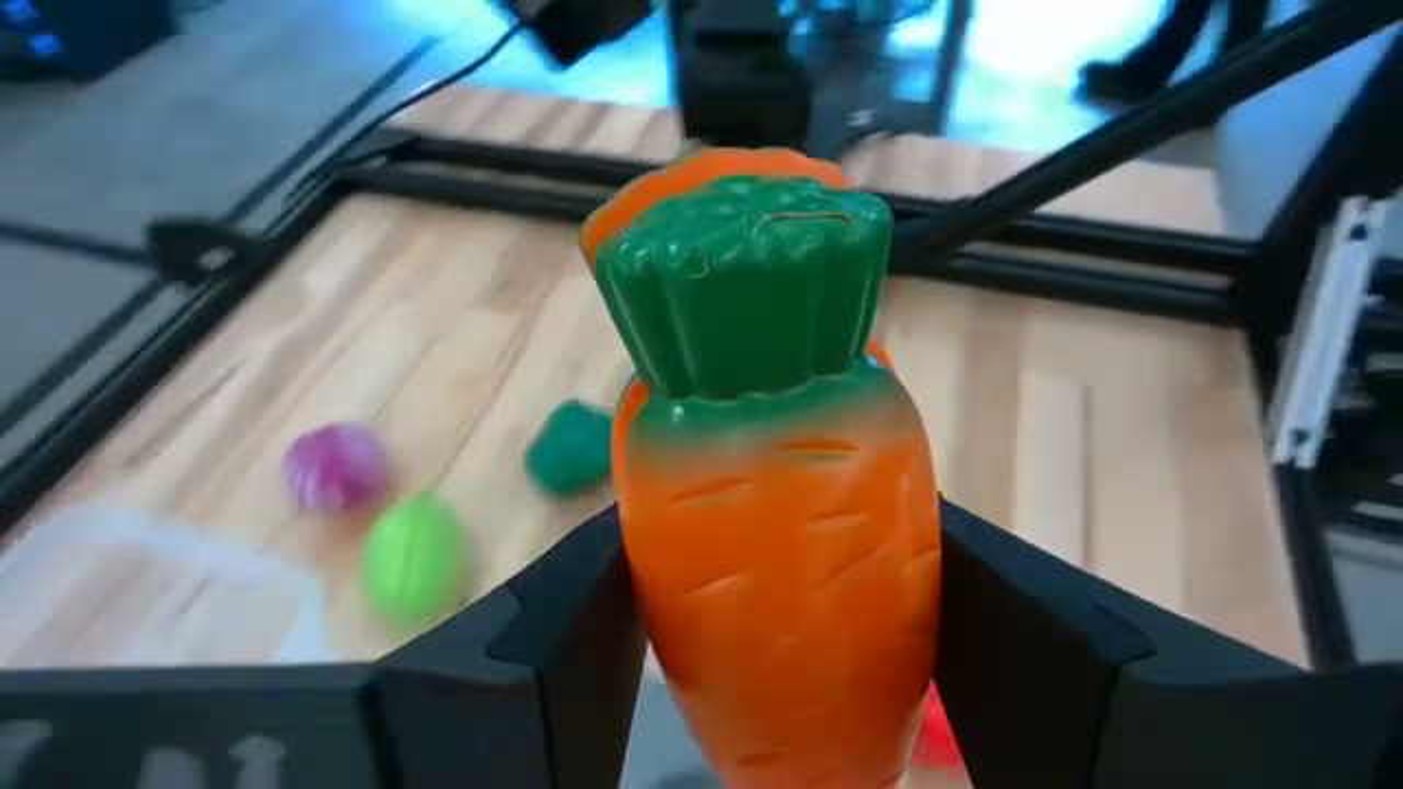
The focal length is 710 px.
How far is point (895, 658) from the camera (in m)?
0.078
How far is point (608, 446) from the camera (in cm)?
41.0
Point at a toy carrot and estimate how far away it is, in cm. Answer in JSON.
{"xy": [772, 452], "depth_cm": 7.0}
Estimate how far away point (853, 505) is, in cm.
7.2
